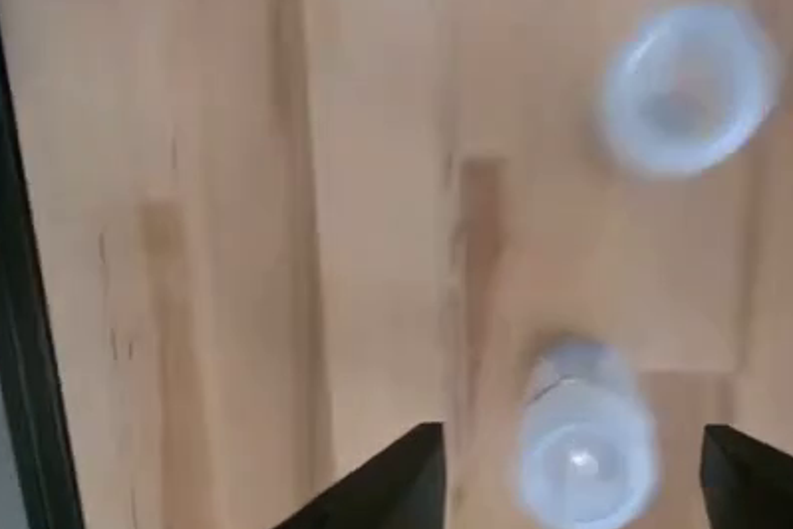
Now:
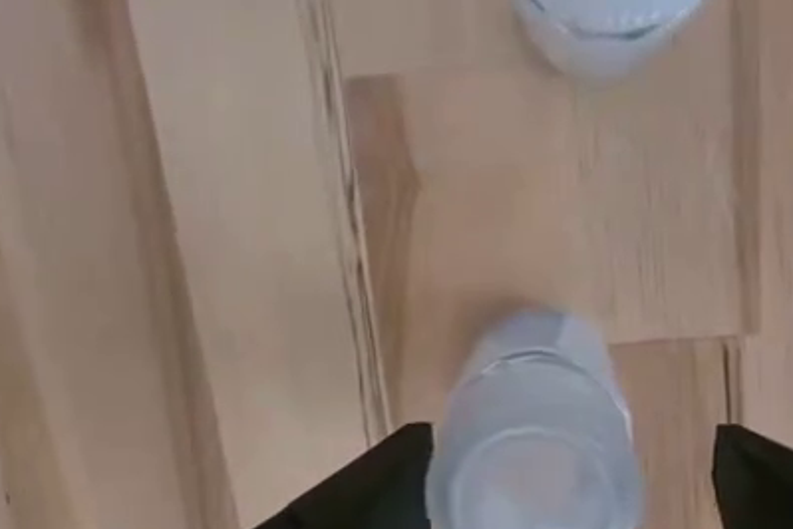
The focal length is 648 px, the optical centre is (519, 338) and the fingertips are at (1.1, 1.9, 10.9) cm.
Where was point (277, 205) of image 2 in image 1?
[399, 246]
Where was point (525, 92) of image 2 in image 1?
[593, 181]
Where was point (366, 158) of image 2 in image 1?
[470, 220]
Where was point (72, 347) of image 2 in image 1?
[230, 337]
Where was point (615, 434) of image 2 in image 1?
[637, 436]
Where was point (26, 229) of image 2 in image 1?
[209, 246]
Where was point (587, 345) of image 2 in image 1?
[620, 371]
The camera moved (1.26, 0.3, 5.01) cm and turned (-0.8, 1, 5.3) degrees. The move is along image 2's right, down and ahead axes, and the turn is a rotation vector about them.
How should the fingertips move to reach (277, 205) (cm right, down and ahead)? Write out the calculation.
Match in image 1: (399, 246)
Lens distortion: small
Corrected for the turn = (399, 246) rotated by (0.8, -1, -5.3) degrees = (379, 249)
Disparity in x = 379 − 277 = 102 px
Pixels from centre = 379 − 519 = -140 px
Depth = (focal length × move right − pixels from centre × move ahead) ÷ disparity = (648 × 1.26 − (-140) × 5.01) ÷ 102 = (816.48 − (-701.4)) ÷ 102 = 1517.88 ÷ 102 = 14.9 cm
Right of the camera = (x − centre x) × depth ÷ focal length = (277 − 519) × 14.9 ÷ 648 = -5.6 cm
Down from the camera = (y − centre y) × depth ÷ focal length = (205 − 338) × 14.9 ÷ 648 = -3.1 cm
From the fingertips = (right, down, depth) − fingertips = (-5.6, -3.1, 14.9) − (1.1, 1.9, 10.9) = (-6.7, -5.0, 4.0) cm
Would closing now pinch that exact spot? no
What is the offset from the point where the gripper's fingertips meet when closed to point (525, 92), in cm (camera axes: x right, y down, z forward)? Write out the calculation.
Match in image 1: (593, 181)
Lens distortion: small
Corrected for the turn = (593, 181) rotated by (0.8, -1, -5.3) degrees = (567, 166)
Disparity in y = 166 − 92 = 74 px
Pixels from centre = 166 − 338 = -172 px
Depth = (focal length × move down − pixels from centre × move ahead) ÷ disparity = (648 × 0.3 − (-172) × 5.01) ÷ 74 = (194.4 − (-861.72)) ÷ 74 = 1056.12 ÷ 74 = 14.3 cm
Right of the camera = (x − centre x) × depth ÷ focal length = (525 − 519) × 14.3 ÷ 648 = 0.1 cm
Down from the camera = (y − centre y) × depth ÷ focal length = (92 − 338) × 14.3 ÷ 648 = -5.4 cm
From the fingertips = (right, down, depth) − fingertips = (0.1, -5.4, 14.3) − (1.1, 1.9, 10.9) = (-1.0, -7.3, 3.4) cm
Would closing now pinch that exact spot? no
